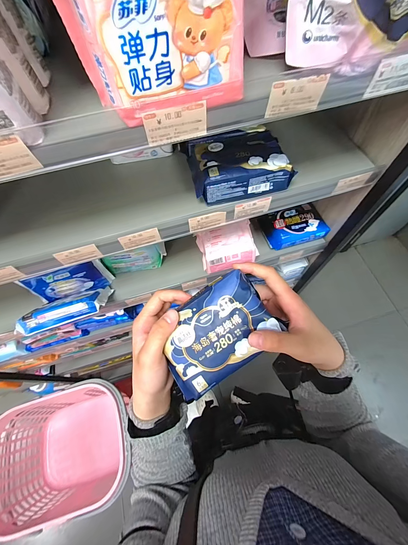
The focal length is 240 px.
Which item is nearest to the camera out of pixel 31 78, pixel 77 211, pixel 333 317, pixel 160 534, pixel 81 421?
pixel 31 78

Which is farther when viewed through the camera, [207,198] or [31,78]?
[207,198]

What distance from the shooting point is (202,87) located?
0.194 meters

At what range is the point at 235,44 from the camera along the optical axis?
174 mm

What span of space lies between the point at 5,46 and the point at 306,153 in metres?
0.404

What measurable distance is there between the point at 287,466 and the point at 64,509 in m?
0.761

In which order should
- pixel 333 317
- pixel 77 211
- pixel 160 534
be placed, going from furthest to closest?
1. pixel 333 317
2. pixel 77 211
3. pixel 160 534

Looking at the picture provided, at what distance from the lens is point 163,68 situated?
174 millimetres

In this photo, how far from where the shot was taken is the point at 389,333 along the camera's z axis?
52.77 inches

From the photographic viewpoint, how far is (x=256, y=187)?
34.1 centimetres

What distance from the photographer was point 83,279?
1.537ft

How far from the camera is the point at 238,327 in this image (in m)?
0.254

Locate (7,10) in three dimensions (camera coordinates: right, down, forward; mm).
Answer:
(-163, -217, 198)

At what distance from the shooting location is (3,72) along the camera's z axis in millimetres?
166

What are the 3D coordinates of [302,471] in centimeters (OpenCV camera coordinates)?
(10.6, 21.4, 25.7)

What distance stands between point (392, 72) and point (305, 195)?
0.598 feet

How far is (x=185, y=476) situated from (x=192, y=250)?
0.407 metres

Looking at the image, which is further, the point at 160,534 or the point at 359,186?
the point at 359,186

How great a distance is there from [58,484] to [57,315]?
2.373 feet

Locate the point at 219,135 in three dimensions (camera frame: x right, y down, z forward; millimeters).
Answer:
(24, -213, 371)

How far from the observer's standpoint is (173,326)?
254 mm

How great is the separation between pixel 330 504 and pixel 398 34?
1.345 feet

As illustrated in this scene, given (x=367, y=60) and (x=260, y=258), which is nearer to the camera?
(x=367, y=60)
